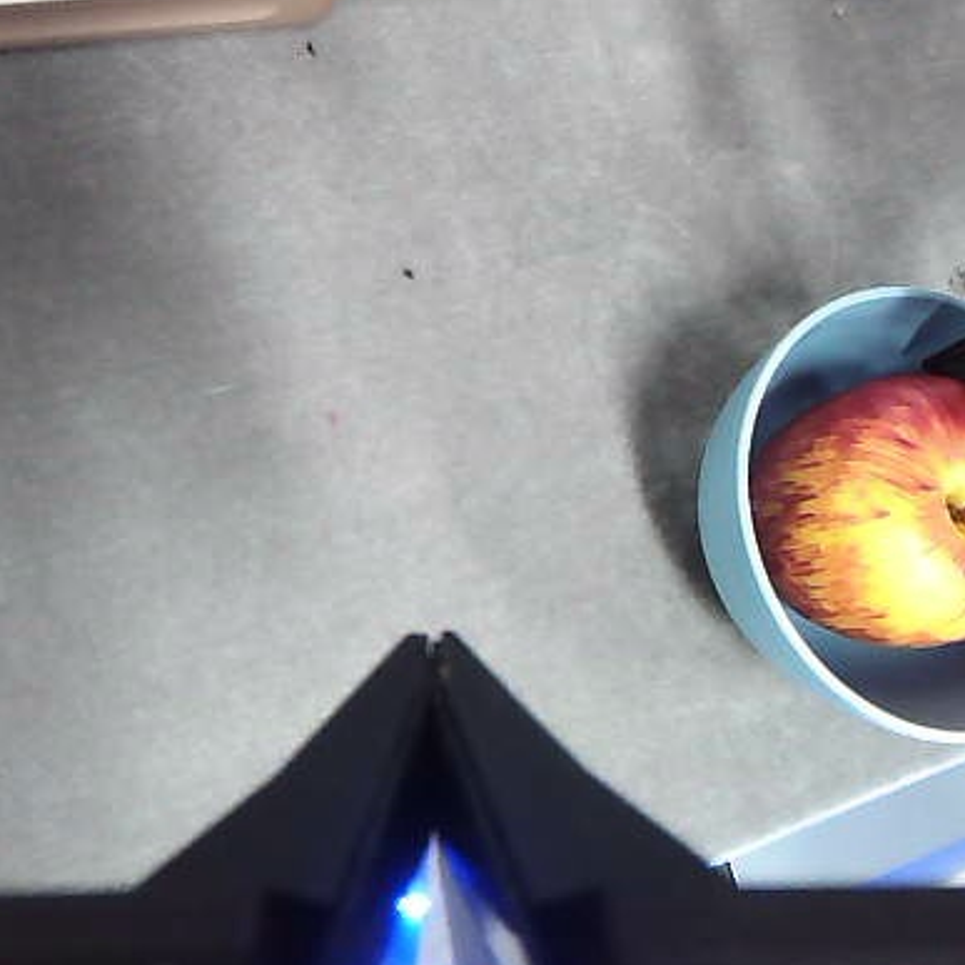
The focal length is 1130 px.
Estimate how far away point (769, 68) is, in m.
0.38
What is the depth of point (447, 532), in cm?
31.4
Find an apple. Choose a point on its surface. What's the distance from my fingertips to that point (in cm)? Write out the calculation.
Where the fingertips would meet: at (429, 669), depth: about 13.3 cm
Apple: at (906, 494), depth: about 28.6 cm
Forward = object depth - fingertip depth = 28.6 - 13.3 = 15.3 cm
Right of the fingertips: about 12.0 cm
Down from the fingertips: about -1.3 cm
Straight-line distance = sqrt(forward^2 + right^2 + down^2) = sqrt(15.3^2 + 12.0^2 + (-1.3)^2) = 19.5 cm
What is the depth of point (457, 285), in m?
0.33
